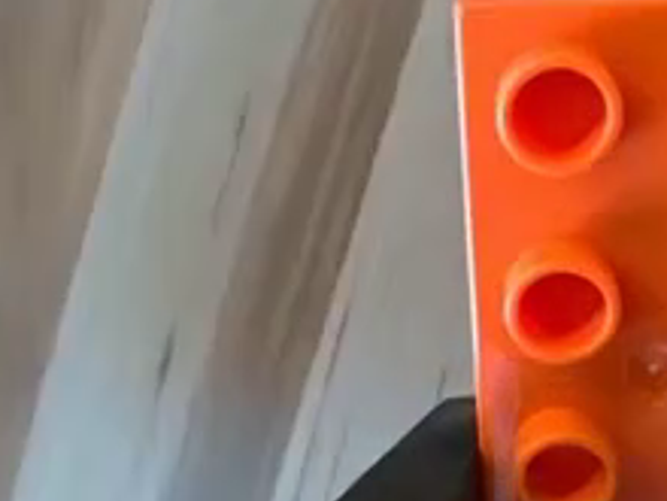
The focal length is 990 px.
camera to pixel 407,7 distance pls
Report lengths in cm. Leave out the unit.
17.6
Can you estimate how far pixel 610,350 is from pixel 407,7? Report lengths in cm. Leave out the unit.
10.8
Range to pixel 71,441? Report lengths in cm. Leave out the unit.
18.9
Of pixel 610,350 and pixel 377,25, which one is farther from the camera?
pixel 377,25
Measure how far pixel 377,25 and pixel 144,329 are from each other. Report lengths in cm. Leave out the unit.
6.8
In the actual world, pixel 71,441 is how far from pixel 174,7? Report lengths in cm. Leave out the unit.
7.9
